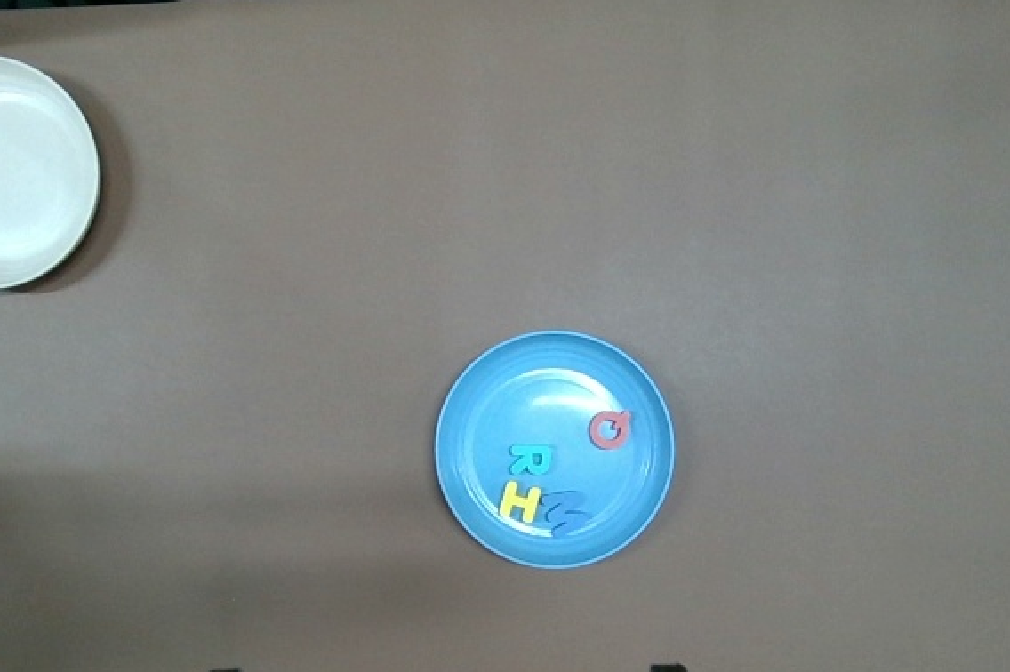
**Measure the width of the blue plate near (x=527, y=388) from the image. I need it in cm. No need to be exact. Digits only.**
20

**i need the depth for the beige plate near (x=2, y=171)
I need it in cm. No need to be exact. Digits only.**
60

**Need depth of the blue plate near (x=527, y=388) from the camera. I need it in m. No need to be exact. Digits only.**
0.59

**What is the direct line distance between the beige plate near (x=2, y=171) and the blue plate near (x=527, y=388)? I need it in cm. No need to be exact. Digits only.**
50

